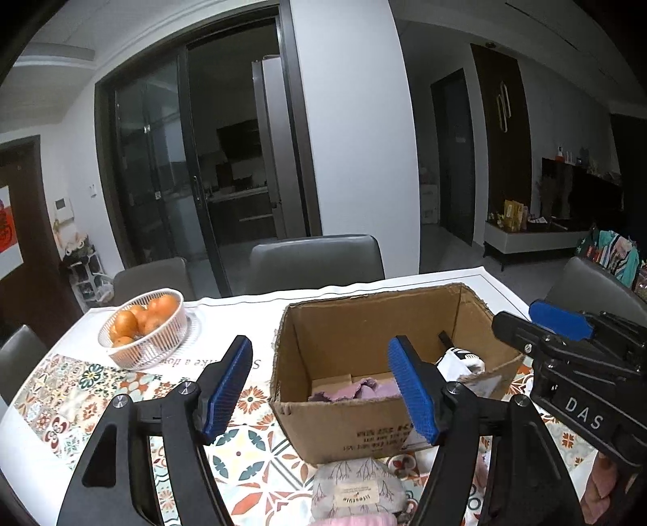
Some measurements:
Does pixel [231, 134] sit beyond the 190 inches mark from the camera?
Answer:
No.
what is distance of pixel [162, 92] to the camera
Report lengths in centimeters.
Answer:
About 107.9 centimeters from the camera.
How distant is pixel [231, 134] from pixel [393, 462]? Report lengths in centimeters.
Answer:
That's roughly 375.7 centimeters.
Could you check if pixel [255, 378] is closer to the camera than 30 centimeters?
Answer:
No.
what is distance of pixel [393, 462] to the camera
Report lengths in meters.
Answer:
Its depth is about 0.229 meters.
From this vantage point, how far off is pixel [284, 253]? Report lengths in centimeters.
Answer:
Approximately 67.8 centimeters.
